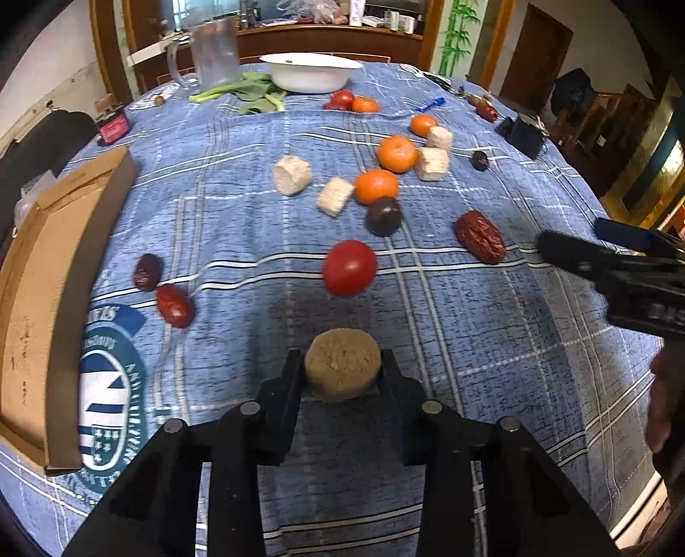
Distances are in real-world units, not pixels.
Please compute the straight-line distance between the spot at pixel (494, 420) and the spot at pixel (511, 167). -> 27.9 centimeters.
Please compute the straight-line distance between the spot at pixel (315, 77) and the spot at pixel (360, 91). -> 8.8 centimeters.
Please compute the straight-line distance between the spot at pixel (192, 92) and the spot at pixel (130, 378). -> 50.4 centimeters.
The spot at pixel (360, 91) and the spot at pixel (494, 420): which one is nearer to the camera? -> The spot at pixel (494, 420).
Find the difference in distance from the camera, the spot at pixel (192, 92) versus the spot at pixel (480, 388). -> 20.8 centimeters.
